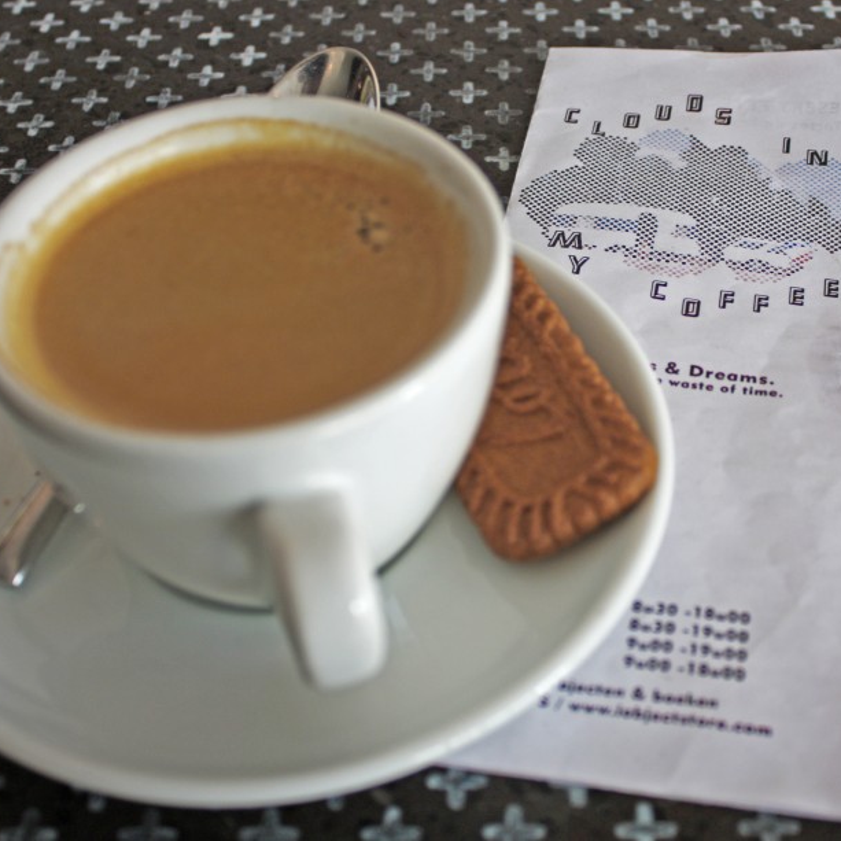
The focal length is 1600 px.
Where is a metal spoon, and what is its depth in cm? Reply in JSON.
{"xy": [47, 497], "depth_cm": 30.7}
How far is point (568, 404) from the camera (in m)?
0.30
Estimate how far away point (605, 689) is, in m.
0.29
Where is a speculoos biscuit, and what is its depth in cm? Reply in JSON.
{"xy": [550, 439], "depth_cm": 29.7}
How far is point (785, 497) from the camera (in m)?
0.32
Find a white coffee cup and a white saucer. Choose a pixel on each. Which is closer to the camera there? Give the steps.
White coffee cup: at (287, 472), depth: about 24.9 cm
White saucer: at (206, 664), depth: about 28.3 cm
Compare the depths: 24.9 < 28.3
Closer to the camera: white coffee cup
